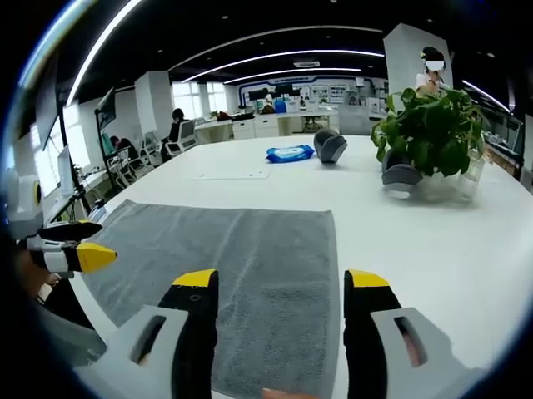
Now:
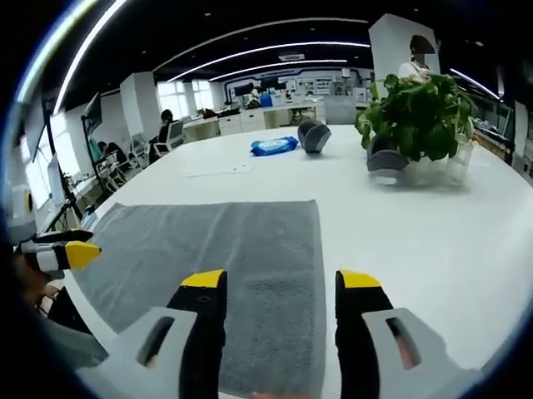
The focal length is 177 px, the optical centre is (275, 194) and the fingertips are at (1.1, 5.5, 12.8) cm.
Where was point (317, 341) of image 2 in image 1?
[330, 349]
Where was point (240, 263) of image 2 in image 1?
[257, 271]
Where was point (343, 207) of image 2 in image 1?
[358, 219]
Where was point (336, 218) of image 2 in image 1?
[351, 229]
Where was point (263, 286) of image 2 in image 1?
[279, 294]
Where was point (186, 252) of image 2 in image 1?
[199, 255]
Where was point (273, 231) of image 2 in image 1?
[289, 240]
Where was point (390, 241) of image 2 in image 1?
[402, 254]
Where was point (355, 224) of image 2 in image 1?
[369, 236]
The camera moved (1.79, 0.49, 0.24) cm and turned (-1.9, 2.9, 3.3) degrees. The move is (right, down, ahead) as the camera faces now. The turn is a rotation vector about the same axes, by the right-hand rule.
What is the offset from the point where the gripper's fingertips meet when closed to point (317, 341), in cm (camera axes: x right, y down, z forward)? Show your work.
Match in image 1: (330, 349)
Lens distortion: too large to triangulate
Depth by eye ≈ 13.5 cm
Right of the camera ≈ 4.5 cm
Down from the camera ≈ 15.8 cm
From the fingertips = (right, down, depth) - fingertips = (4.5, 15.8, 13.5) - (1.1, 5.5, 12.8) = (3.4, 10.3, 0.7) cm
If I closed now, would that point be between the fingertips? no
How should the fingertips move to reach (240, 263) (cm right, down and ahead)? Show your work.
Match in image 1: (257, 271)
Lens distortion: too large to triangulate
Depth by eye ≈ 24.6 cm
Right of the camera ≈ -5.3 cm
Down from the camera ≈ 10.3 cm
From the fingertips = (right, down, depth) - fingertips = (-5.3, 10.3, 24.6) - (1.1, 5.5, 12.8) = (-6.4, 4.8, 11.8) cm
If I closed now, would that point be between the fingertips? no
